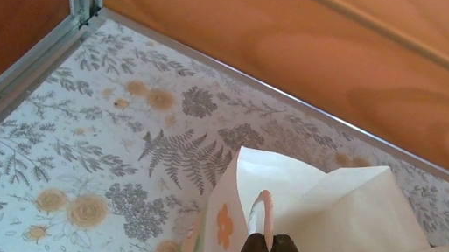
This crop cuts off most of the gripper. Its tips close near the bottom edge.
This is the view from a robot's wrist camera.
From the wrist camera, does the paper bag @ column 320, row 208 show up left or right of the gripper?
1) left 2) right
2) right
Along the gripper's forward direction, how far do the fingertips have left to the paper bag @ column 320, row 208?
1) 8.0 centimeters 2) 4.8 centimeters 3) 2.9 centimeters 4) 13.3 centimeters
4) 13.3 centimeters
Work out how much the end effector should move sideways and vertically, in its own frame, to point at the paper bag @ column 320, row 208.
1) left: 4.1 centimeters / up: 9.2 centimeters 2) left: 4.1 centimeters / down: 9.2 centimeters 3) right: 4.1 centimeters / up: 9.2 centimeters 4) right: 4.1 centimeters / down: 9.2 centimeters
4) right: 4.1 centimeters / down: 9.2 centimeters
